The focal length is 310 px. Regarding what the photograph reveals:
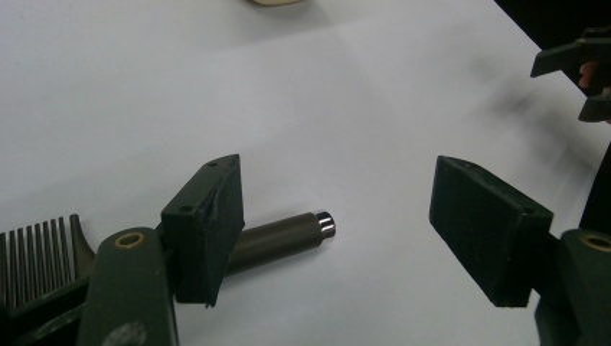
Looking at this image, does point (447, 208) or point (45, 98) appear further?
point (45, 98)

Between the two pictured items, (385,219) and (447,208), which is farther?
(385,219)

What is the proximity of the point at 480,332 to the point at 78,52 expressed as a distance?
299 mm

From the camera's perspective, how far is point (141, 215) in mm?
149

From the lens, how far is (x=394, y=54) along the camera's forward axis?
303mm

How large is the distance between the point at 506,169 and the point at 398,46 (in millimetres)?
160

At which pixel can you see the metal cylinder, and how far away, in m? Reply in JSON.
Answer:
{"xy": [288, 234], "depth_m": 0.156}

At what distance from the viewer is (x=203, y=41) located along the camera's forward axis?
21.1 cm

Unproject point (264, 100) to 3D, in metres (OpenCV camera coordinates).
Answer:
(-0.028, -0.049, 0.211)

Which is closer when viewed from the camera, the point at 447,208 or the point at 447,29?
the point at 447,208

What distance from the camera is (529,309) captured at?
0.24 m

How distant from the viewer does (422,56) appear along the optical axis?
1.062 feet

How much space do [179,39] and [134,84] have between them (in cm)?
4.8

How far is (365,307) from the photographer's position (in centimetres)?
17.7

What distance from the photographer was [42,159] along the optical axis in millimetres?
141

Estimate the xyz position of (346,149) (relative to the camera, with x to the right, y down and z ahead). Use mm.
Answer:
(29, -17, 223)

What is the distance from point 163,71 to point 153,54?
0.01 m

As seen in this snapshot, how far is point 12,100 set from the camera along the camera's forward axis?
0.15 meters
